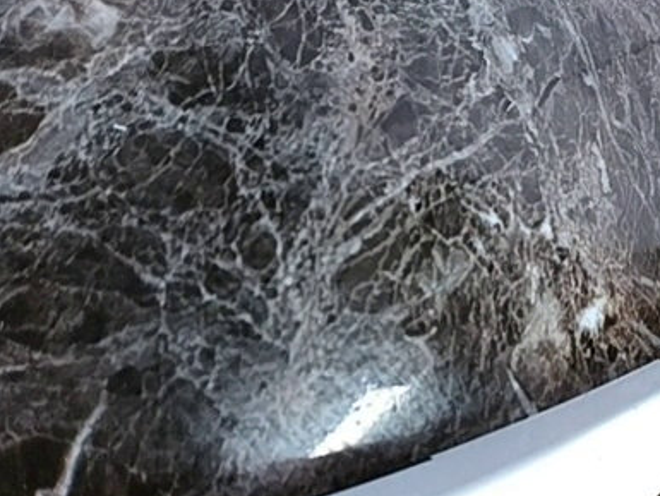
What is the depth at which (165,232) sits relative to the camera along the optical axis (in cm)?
10.5

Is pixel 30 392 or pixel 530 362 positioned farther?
pixel 530 362

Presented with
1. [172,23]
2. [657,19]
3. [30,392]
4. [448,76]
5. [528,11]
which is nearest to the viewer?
[30,392]

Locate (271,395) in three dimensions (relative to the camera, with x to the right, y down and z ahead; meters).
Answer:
(-0.011, 0.028, 0.110)

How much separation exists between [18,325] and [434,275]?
0.289ft

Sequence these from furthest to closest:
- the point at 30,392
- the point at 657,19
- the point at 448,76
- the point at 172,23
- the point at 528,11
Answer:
the point at 657,19 > the point at 528,11 > the point at 448,76 > the point at 172,23 > the point at 30,392

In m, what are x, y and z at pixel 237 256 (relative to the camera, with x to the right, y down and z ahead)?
(-0.018, 0.002, 0.111)

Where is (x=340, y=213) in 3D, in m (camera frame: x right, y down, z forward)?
(0.002, -0.007, 0.123)

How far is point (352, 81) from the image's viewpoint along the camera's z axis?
12.9 cm

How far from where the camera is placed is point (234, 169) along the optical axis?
4.44 inches

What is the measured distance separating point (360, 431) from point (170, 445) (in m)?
0.040

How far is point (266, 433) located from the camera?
10.8 cm

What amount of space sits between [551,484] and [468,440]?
0.094 feet

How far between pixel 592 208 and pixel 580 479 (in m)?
0.087

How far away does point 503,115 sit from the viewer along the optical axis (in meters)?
0.152

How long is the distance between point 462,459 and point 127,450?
67mm

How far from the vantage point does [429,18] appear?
145 millimetres

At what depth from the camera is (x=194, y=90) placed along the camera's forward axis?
111mm

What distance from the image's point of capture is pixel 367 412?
0.119 meters

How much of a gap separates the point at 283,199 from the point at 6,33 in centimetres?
6.4

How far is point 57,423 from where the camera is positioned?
9.0 cm

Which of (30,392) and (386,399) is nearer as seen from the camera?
(30,392)

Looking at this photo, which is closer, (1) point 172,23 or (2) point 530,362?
(1) point 172,23
